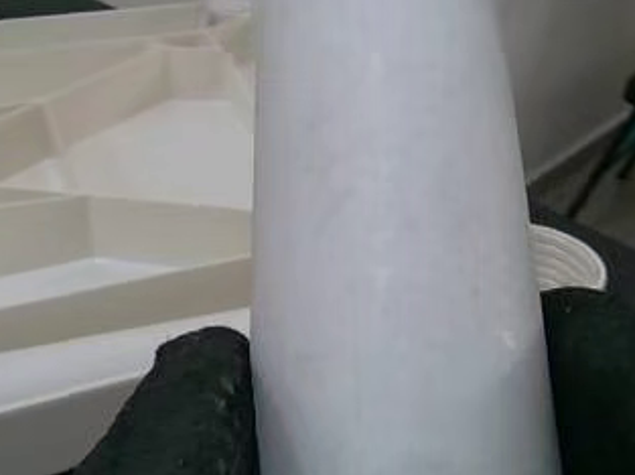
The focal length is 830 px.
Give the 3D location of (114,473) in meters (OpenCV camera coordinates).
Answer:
(-0.016, 0.019, 0.064)

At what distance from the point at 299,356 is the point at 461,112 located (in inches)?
1.30

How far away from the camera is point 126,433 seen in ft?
0.228

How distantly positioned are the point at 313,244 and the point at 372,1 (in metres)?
0.031

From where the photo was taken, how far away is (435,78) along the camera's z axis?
9.3cm

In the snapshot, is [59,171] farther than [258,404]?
Yes

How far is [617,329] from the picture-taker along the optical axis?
0.079 m

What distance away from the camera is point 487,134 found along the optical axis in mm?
93

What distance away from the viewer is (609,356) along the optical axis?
0.246ft

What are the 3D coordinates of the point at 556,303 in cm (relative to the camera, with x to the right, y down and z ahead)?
(2.6, 0.7, 8.9)

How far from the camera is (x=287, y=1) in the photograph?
10.3cm

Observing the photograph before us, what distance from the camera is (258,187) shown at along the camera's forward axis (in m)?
0.098

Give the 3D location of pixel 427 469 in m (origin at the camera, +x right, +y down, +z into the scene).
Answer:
(0.010, 0.022, 0.074)

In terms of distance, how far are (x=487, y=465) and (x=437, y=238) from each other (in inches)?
0.93

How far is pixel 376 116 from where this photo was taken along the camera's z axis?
9.0 centimetres

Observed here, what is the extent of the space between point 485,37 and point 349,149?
0.080 feet

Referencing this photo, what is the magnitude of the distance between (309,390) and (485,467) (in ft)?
0.061

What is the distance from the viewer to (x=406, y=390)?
7.7 centimetres

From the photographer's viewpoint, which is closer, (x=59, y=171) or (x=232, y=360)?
(x=232, y=360)

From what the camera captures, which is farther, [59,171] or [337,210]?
[59,171]
